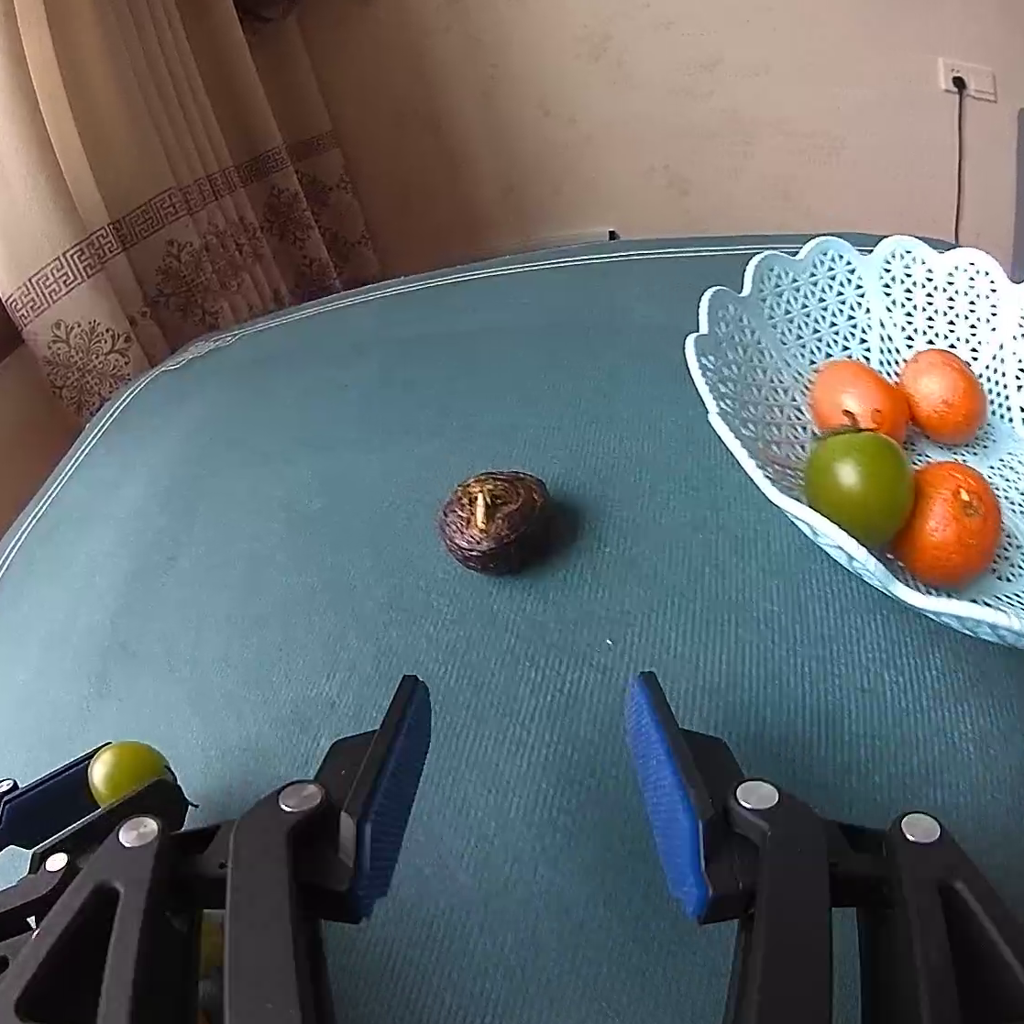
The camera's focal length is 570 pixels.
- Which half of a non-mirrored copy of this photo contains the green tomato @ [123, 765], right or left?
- Left
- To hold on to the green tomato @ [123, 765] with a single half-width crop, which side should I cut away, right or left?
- Right
